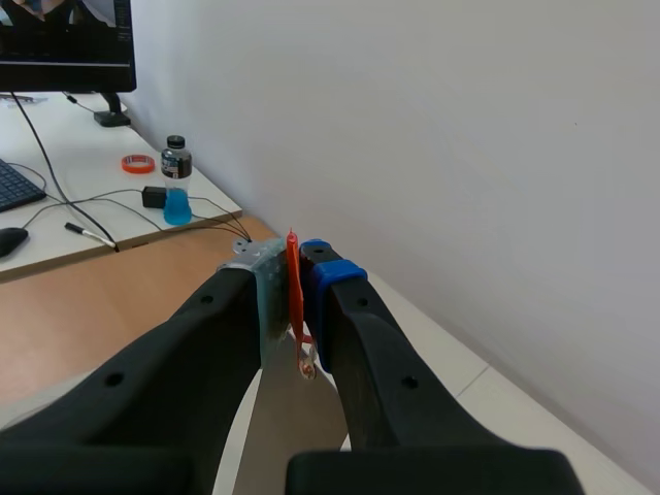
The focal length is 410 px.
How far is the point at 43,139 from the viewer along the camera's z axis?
1.216 m

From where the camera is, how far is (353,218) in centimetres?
86.4

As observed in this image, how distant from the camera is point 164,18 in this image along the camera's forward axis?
115.5cm

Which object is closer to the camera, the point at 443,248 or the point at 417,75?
the point at 417,75

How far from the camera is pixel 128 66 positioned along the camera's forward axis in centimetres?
119.4

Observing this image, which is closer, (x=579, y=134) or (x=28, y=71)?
(x=579, y=134)

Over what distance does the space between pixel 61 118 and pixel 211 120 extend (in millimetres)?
628

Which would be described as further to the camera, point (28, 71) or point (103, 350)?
point (28, 71)

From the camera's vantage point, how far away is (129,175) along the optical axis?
45.39 inches

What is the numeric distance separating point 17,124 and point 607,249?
1.602 metres

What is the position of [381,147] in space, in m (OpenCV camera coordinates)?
(0.084, -0.182, 0.757)

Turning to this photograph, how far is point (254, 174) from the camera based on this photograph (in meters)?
1.074

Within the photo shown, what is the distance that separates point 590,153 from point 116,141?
1323 mm

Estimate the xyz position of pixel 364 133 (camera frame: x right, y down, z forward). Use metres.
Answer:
(0.054, -0.214, 0.773)

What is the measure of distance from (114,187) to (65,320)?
0.479 metres

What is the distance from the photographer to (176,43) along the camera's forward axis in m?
1.150

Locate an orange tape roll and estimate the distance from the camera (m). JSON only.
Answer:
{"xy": [137, 164], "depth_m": 1.196}

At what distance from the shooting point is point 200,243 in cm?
99.1
